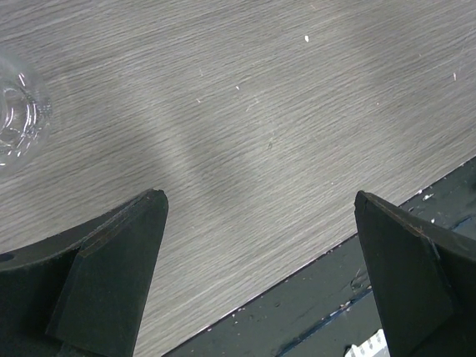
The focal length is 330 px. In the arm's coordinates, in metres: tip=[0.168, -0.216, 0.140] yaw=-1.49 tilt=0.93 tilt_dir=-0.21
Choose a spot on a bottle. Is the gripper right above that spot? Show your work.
Bottle: at (25, 98)
Spot straight below the gripper: (206, 181)
Offset right in the picture ≈ -0.125 m
Offset up in the picture ≈ 0.059 m
Picture right, in the arm's axes = (cos(yaw), sin(yaw)) = (cos(-1.49), sin(-1.49)) = (0.081, -0.997)
Picture up, in the arm's axes = (-sin(yaw), cos(yaw)) = (0.997, 0.081)
Move = offset right · picture right + offset up · picture up = -0.125 · (0.081, -0.997) + 0.059 · (0.997, 0.081) = (0.049, 0.129) m
Target = tip + move = (0.168, -0.216) + (0.049, 0.129) = (0.217, -0.087) m
Length of the move = √(0.049² + 0.129²) = 0.138 m
Lined up (within 0.02 m)? 0.138 ≥ 0.02, so no
